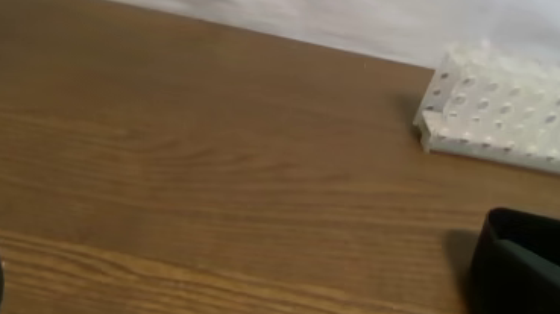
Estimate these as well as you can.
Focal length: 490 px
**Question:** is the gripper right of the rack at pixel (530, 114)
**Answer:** no

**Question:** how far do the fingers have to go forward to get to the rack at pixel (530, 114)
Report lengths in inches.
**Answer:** 13.4 inches or so.

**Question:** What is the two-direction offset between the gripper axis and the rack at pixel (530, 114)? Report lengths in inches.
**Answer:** It's 9.9 inches right and 5.9 inches down in the gripper's frame.

